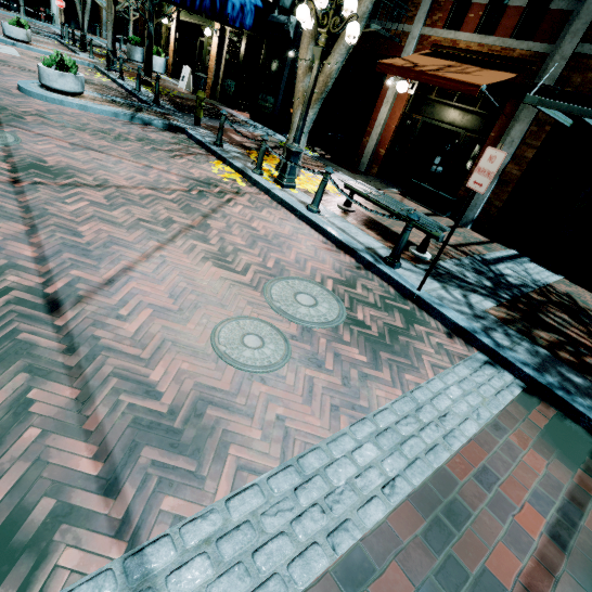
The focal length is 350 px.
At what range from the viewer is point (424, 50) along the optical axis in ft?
33.2

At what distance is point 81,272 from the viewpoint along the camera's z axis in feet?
11.2

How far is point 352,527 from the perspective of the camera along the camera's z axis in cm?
220

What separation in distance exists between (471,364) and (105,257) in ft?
14.2

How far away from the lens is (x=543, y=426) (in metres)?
3.59

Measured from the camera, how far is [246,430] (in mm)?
2530

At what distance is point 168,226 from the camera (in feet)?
15.7

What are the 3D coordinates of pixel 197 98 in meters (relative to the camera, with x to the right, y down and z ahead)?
(-2.90, -5.83, 10.00)

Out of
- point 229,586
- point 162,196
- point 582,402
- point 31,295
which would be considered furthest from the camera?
point 162,196

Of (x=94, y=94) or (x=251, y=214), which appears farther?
(x=94, y=94)

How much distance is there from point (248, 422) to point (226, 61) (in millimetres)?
17916

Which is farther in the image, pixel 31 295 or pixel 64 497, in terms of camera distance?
pixel 31 295

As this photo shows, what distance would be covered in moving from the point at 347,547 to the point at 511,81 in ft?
34.5

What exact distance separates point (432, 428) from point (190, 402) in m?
2.08

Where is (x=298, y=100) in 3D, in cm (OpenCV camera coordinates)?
(5, -438, 766)

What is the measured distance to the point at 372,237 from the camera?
6.46m

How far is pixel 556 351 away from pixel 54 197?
23.2 feet

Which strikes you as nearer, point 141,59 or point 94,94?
point 94,94

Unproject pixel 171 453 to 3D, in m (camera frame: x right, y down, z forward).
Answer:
(-0.80, 1.01, 2.23)

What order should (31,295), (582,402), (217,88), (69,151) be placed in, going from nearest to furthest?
(31,295) → (582,402) → (69,151) → (217,88)

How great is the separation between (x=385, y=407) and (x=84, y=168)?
584cm

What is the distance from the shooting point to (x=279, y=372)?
10.2ft

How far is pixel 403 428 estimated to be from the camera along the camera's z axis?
300cm
